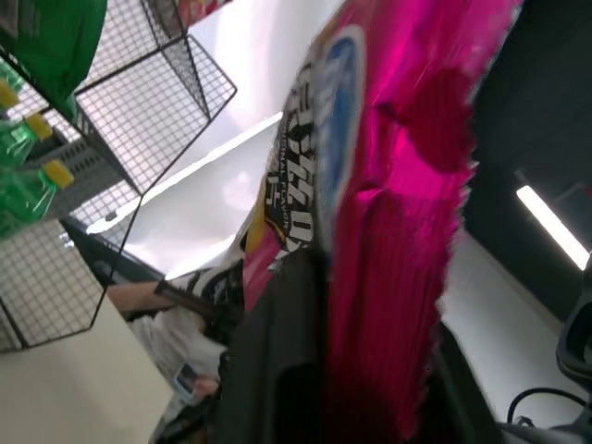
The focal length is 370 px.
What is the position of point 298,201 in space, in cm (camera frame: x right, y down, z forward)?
(0.1, -0.8, 11.4)

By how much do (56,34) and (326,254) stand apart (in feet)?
0.695

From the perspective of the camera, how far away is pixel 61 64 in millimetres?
216

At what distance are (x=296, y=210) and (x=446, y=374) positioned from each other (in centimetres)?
6.6

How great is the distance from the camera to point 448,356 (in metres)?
0.067

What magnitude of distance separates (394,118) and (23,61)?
256mm

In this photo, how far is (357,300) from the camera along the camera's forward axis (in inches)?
2.47

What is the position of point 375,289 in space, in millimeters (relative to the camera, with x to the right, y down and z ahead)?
(14, 11, 61)

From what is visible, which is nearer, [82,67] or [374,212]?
[374,212]

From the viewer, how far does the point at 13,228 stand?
14.46 inches

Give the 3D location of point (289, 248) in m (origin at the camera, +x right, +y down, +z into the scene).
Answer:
(-0.001, 0.007, 0.118)

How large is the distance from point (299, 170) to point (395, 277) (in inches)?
2.40

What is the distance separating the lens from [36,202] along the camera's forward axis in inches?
14.58

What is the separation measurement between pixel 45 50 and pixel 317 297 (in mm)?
233

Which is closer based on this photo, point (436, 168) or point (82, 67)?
point (436, 168)

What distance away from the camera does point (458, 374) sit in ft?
0.214

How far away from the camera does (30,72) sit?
0.229m

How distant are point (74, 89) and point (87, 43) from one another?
0.047 metres

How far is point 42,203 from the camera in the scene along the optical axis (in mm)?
378

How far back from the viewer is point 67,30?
0.193 metres
